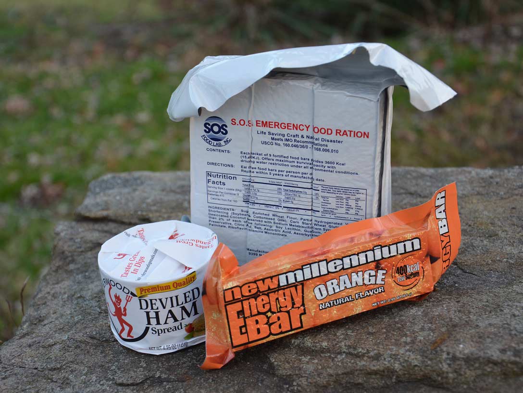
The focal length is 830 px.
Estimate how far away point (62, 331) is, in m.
0.51
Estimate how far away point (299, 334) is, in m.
0.47
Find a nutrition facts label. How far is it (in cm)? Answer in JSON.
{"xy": [288, 196], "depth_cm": 51.0}
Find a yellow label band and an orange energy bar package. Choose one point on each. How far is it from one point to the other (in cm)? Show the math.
Yellow label band: pixel (166, 286), depth ≈ 45.9 cm
Orange energy bar package: pixel (327, 277), depth ≈ 46.1 cm
Difference in the image plane ≈ 8.9 cm
Depth difference = 46.1 - 45.9 = 0.2 cm
Total distance = sqrt(difference in the image plane^2 + depth difference^2) = sqrt(8.9^2 + 0.2^2) = 8.9 cm
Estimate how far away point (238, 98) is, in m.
0.50
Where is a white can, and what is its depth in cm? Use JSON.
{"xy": [156, 284], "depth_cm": 45.6}
